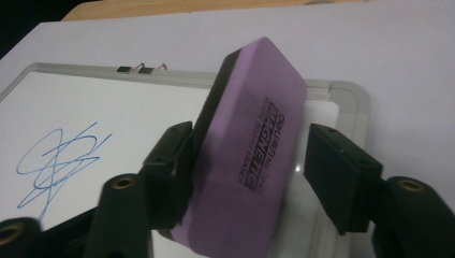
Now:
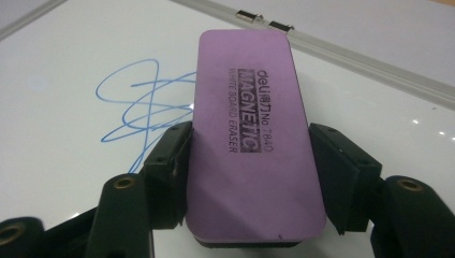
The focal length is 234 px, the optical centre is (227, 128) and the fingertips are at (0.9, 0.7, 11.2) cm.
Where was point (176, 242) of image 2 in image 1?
out of view
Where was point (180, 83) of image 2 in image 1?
[77, 140]
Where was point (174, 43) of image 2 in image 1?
[74, 110]
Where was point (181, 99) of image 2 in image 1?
[76, 153]
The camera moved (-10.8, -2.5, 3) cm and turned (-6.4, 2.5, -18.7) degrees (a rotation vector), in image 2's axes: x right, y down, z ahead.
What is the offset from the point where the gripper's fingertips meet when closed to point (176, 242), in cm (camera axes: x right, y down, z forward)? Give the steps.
Same point in image 1: out of view, so can't triangulate
Depth by eye ~ 12.4 cm
Right of the camera = (x - centre x) * depth / focal length = (176 - 227) * 12.4 / 234 = -2.7 cm
Down from the camera = (y - centre y) * depth / focal length = (242 - 128) * 12.4 / 234 = 6.0 cm
Offset = (right, down, depth) - fingertips = (-2.7, 6.0, 12.4) - (0.9, 0.7, 11.2) = (-3.6, 5.3, 1.2) cm
If I closed now, would that point be between the fingertips? no
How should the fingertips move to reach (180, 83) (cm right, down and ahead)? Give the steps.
Same point in image 1: (77, 140)
Lens distortion: small
Without the rotation = (77, 140) rotated by (6.4, -2.5, 18.7) degrees = (69, 62)
Parallax in x = 69 - 180 = -111 px
Pixels from centre = 69 - 227 = -158 px
Depth = (focal length * move right - pixels from centre * move ahead) / parallax = (234 * (-10.8) - (-158) * 3) / (-111) = (-2527.2 - (-474)) / (-111) = -2053.2 / (-111) = 18.5 cm
Right of the camera = (x - centre x) * depth / focal length = (180 - 227) * 18.5 / 234 = -3.7 cm
Down from the camera = (y - centre y) * depth / focal length = (83 - 128) * 18.5 / 234 = -3.6 cm
Offset = (right, down, depth) - fingertips = (-3.7, -3.6, 18.5) - (0.9, 0.7, 11.2) = (-4.6, -4.3, 7.3) cm
If I closed now, would that point be between the fingertips? no
